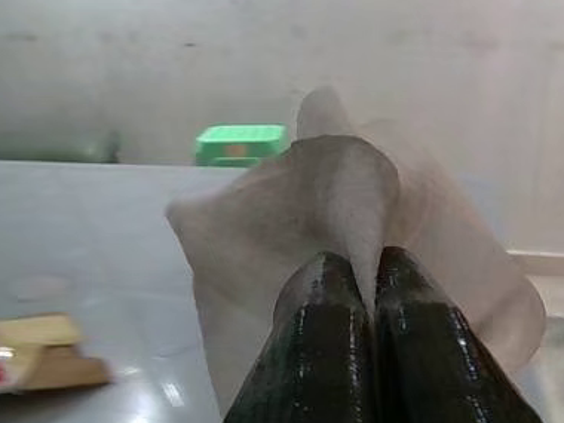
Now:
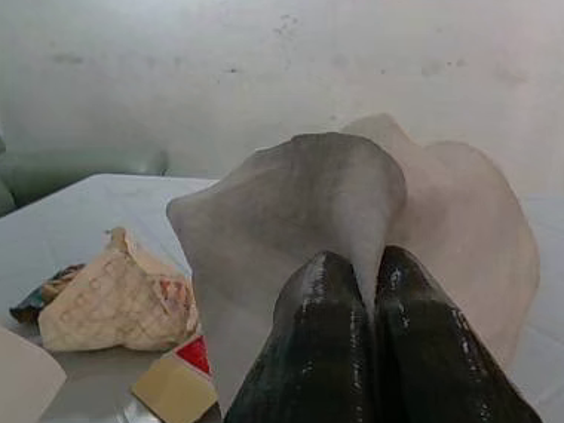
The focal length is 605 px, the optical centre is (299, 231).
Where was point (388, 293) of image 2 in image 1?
on the gripper
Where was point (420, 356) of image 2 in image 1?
on the gripper
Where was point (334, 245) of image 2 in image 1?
on the gripper
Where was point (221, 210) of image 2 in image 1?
moved
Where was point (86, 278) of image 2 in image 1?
out of view
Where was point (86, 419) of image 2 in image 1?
out of view
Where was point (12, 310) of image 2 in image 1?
out of view
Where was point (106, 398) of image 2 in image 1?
out of view
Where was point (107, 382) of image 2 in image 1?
out of view
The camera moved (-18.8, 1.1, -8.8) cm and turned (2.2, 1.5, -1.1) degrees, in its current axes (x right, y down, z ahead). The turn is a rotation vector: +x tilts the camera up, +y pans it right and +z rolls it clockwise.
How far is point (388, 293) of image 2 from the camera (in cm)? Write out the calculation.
Same point in image 1: it moves with the camera, so can't triangulate
Depth: about 7.9 cm
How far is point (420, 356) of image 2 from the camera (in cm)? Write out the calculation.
Same point in image 1: it moves with the camera, so can't triangulate
Depth: about 6.6 cm
